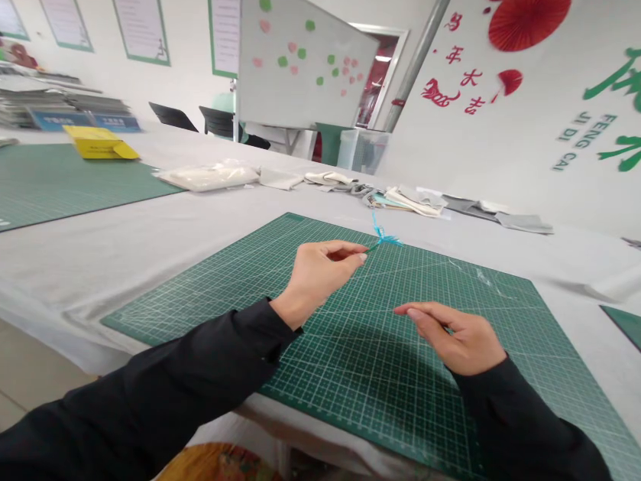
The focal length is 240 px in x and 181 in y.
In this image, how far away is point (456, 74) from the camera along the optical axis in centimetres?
200.0

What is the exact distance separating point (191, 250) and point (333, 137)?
7.072 feet

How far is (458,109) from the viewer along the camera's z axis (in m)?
2.221

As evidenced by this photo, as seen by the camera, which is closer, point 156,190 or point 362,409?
point 362,409

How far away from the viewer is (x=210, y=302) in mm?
329

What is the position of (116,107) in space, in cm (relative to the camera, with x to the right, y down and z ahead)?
(-97.6, -83.6, 116.4)

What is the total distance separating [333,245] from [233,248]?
0.829ft

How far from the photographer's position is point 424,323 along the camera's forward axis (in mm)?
244

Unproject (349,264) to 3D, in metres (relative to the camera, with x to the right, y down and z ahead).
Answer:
(0.031, 0.033, 0.251)

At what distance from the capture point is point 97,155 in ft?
2.545

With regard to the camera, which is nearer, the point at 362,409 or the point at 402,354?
the point at 362,409

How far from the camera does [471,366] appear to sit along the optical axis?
20.4 centimetres

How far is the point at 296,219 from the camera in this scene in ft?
1.995

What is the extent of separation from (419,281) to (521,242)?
54.0 cm

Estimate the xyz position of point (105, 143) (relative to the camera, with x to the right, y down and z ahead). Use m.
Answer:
(-0.691, -0.411, 0.783)

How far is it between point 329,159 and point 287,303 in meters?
2.197

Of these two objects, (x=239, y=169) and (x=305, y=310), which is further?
(x=239, y=169)

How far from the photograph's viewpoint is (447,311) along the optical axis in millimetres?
237

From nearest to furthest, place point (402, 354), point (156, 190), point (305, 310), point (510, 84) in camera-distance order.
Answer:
point (305, 310) → point (402, 354) → point (156, 190) → point (510, 84)

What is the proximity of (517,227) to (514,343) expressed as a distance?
0.721 metres

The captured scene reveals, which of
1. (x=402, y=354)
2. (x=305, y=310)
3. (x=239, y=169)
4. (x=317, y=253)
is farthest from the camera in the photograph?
(x=239, y=169)

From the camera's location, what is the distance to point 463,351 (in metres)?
0.210

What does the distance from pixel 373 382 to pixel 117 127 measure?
1669 millimetres
